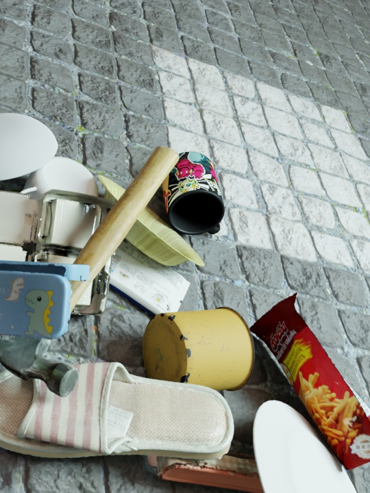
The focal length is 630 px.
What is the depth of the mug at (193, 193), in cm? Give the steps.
Endpoints: (193, 151), (193, 234)
True size ≈ 12.4 cm
Apparent size = 234 - 151 = 83 px
Distance from the camera = focal length × true size / apparent size = 630 × 12.4 / 83 = 94.1 cm
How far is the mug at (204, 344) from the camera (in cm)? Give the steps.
Endpoints: (142, 349), (254, 349)
True size ≈ 13.3 cm
Apparent size = 254 - 142 = 112 px
Distance from the camera = focal length × true size / apparent size = 630 × 13.3 / 112 = 74.8 cm
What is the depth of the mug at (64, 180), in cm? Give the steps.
Endpoints: (21, 191), (97, 187)
True size ≈ 10.1 cm
Apparent size = √((97 - 21)² + (191 - 187)²) = 76 px
Distance from the camera = focal length × true size / apparent size = 630 × 10.1 / 76 = 83.7 cm
